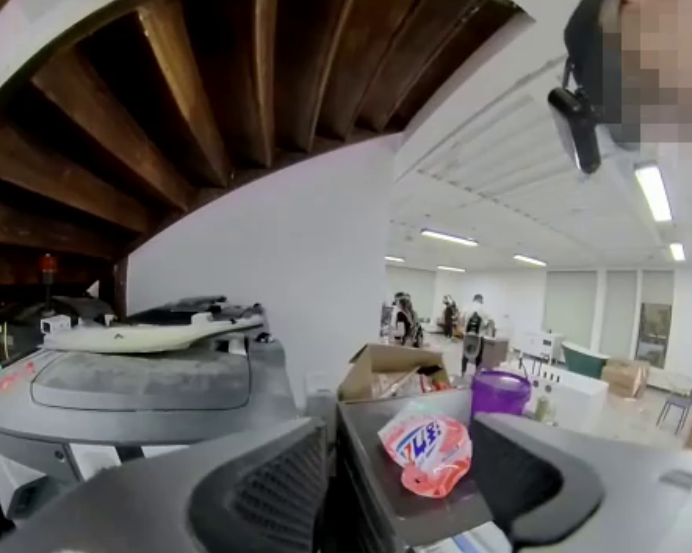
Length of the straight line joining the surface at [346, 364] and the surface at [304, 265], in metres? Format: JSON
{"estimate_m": 0.746}
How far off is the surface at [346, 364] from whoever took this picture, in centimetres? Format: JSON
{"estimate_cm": 161.6}
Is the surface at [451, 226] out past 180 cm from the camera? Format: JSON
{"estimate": true}
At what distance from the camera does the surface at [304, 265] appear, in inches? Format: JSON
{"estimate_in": 61.2}
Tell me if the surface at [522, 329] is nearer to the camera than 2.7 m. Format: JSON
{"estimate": false}
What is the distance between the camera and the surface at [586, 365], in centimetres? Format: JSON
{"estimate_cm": 319.9}
